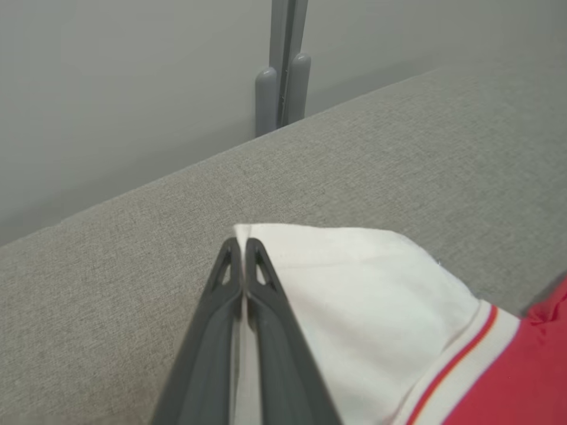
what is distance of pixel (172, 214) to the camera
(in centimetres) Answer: 20
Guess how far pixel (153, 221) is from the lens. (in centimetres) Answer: 20
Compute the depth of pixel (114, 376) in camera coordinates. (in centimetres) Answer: 14
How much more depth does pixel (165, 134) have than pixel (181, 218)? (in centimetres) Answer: 25
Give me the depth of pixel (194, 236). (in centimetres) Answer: 19
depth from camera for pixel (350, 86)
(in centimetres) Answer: 62
